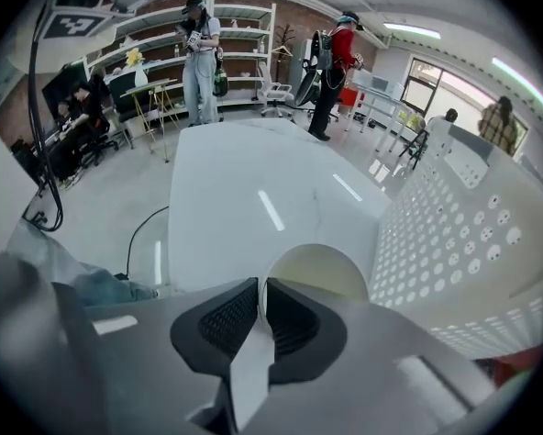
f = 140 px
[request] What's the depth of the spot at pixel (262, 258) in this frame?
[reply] approximately 20.3 cm
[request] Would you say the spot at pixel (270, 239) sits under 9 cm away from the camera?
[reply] no
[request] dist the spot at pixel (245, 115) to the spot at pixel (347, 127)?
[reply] approximately 183.5 cm
